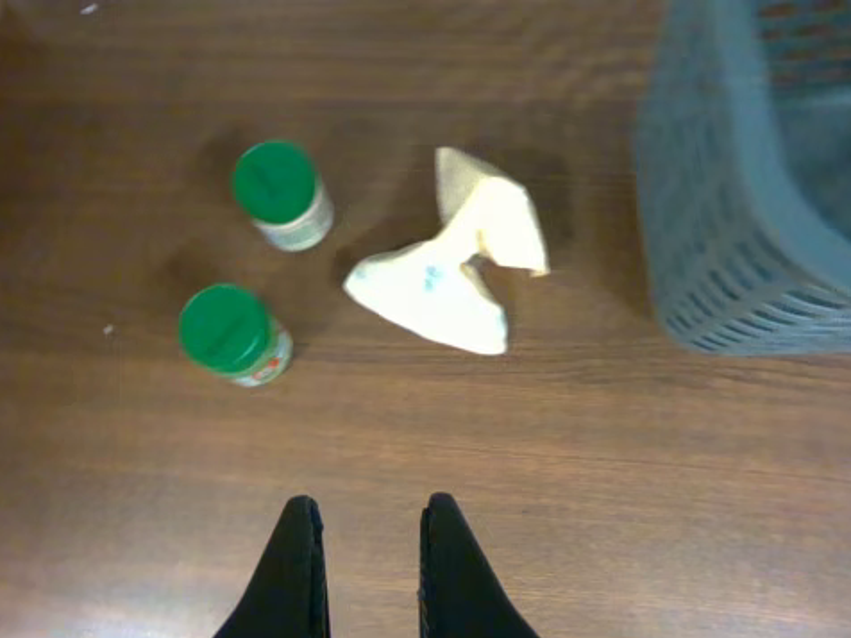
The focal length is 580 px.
> camera fixed. does the green labelled bottle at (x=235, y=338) move left or right to get centred horizontally?
Right.
> which way should the basket at (x=807, y=140) move sideways to be horizontally centered in the image? one word please.
Left.
> Up or down in the image: which way must the green labelled bottle move to reach the basket at (x=807, y=140)?
Up.
> Is the green labelled bottle too wide to fit in the gripper, which opens to 3 cm?
Yes.
